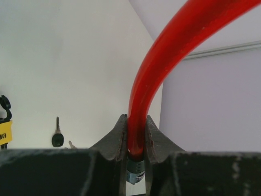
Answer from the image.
Operator: Between the spot at pixel x=210, y=98 and the key at pixel x=57, y=137, which is nearer the lens?
Robot: the key at pixel x=57, y=137
Operator: Judging by depth only, is the spot at pixel x=7, y=39 nearer to the viewer than the spot at pixel x=108, y=128? (Y/N)
Robot: Y
Operator: Could you figure out which of the spot at pixel x=170, y=30 and the spot at pixel x=245, y=90 is farther away?
Robot: the spot at pixel x=245, y=90
Operator: Checking: how far is the spot at pixel x=158, y=181 from my camera right now, in cm? Round it.
Robot: roughly 5cm
Operator: At what distance from the camera does the spot at pixel x=103, y=115 appear, in cm? Round it.
Robot: roughly 52cm
